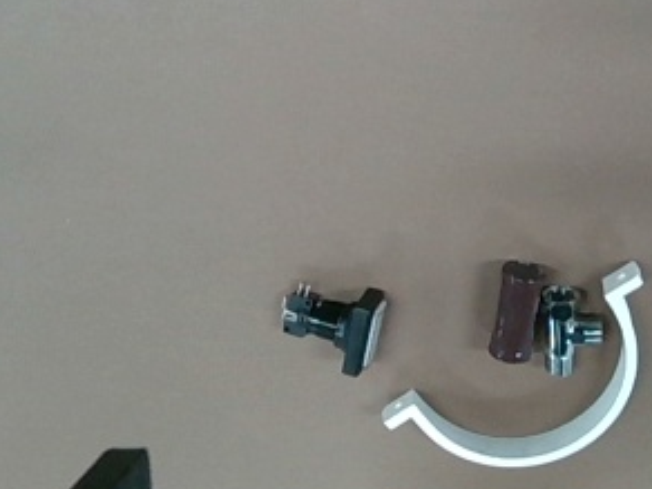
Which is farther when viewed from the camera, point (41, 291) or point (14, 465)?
point (14, 465)

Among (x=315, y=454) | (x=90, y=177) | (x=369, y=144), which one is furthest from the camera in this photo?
(x=315, y=454)

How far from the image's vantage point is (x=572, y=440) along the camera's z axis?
22.73 inches

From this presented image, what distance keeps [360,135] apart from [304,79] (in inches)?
1.91

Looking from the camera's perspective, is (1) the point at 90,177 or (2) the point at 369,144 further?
(1) the point at 90,177

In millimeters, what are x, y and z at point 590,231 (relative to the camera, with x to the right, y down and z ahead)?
(170, -8, 542)

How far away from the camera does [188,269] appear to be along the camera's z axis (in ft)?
1.96

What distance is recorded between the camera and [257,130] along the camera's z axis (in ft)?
1.81

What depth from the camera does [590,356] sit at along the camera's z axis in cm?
57.3

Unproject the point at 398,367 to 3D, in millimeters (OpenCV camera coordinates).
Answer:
(51, 83, 601)

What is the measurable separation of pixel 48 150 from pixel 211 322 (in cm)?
15.3

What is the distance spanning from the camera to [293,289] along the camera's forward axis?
23.22 inches

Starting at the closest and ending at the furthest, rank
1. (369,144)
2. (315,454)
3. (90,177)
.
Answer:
(369,144) → (90,177) → (315,454)

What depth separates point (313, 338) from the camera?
60.1cm

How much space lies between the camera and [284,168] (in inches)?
22.03

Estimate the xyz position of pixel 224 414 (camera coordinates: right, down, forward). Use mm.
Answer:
(-69, 117, 634)

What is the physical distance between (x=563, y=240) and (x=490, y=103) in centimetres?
10.2

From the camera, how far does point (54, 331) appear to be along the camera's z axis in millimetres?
629

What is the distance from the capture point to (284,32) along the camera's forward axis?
527 mm

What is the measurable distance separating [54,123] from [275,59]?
14.9cm

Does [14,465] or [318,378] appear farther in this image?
[14,465]

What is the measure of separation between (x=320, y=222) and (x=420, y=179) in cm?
7.2
